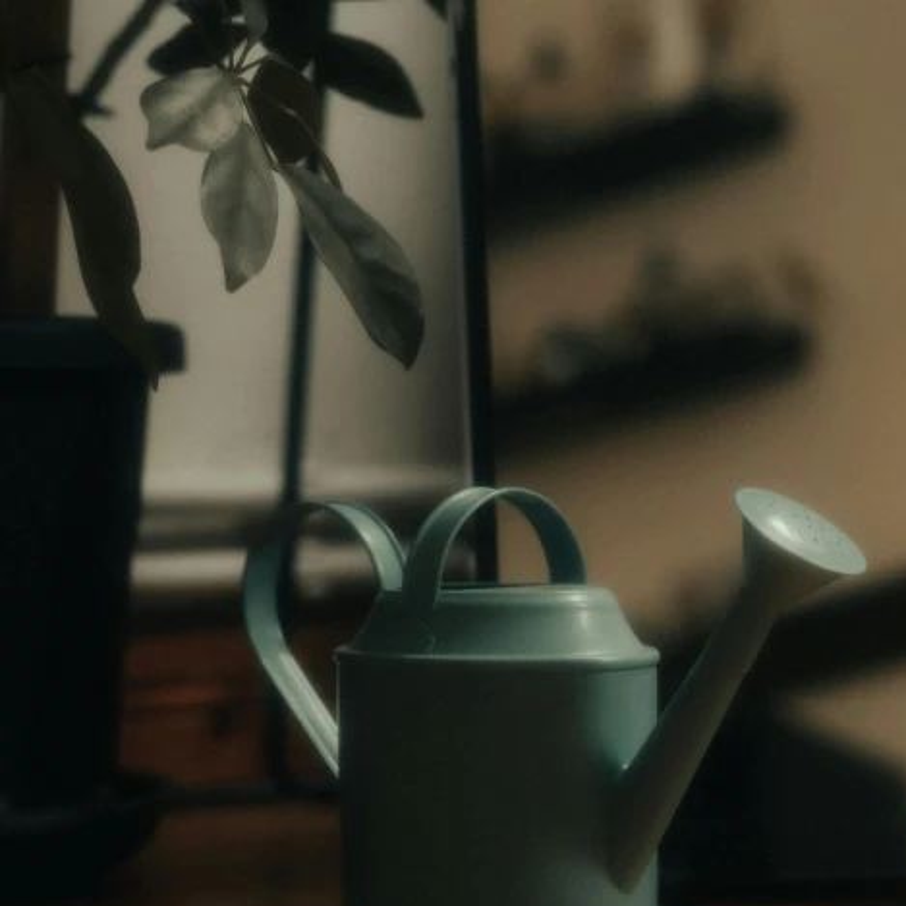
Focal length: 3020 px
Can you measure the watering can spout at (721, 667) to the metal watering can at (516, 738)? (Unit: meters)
0.112 meters
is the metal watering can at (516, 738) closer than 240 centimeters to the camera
yes
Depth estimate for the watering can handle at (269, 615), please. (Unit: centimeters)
165.7 centimeters
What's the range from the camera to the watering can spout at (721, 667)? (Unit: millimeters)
1499 millimeters
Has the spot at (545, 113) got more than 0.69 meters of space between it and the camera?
yes
